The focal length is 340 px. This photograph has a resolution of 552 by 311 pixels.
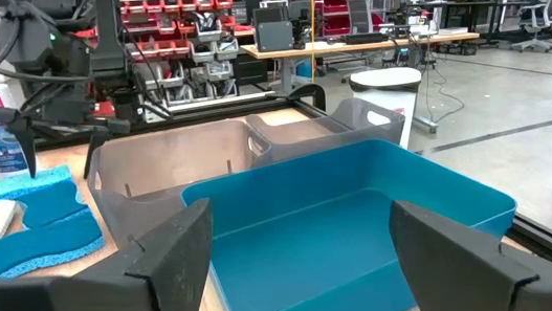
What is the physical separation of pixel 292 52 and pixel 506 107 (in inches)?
89.49

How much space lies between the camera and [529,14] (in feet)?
16.931

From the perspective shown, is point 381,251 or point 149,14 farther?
point 149,14

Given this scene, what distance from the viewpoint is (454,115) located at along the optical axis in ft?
10.070

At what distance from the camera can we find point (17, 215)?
1.430ft

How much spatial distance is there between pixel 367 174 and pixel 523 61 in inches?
225.48

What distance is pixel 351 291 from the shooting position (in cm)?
21.9

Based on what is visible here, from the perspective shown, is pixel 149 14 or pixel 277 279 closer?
pixel 277 279

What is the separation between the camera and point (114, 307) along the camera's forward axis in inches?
1.92

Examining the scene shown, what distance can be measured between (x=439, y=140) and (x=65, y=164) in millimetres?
2618

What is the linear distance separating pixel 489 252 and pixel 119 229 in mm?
348

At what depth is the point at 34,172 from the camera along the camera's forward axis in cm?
49.5

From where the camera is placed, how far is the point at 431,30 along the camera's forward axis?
267.9 centimetres

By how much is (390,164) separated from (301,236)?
0.457 ft

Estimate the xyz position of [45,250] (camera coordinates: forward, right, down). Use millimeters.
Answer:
(355, -245, 101)

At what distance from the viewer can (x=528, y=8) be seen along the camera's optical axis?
5.127 m

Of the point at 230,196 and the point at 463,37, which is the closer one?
the point at 230,196

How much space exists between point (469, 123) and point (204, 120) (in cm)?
281.5

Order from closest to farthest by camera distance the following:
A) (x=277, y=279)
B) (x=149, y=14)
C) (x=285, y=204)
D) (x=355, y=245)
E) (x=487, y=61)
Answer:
1. (x=277, y=279)
2. (x=355, y=245)
3. (x=285, y=204)
4. (x=149, y=14)
5. (x=487, y=61)

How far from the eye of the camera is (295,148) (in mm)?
393

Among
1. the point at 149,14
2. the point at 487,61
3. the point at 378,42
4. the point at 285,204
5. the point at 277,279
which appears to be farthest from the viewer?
the point at 487,61

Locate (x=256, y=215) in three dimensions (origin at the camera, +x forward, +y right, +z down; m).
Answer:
(0.383, -0.023, 0.067)

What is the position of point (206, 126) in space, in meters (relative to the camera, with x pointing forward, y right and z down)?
(0.466, -0.095, -0.040)
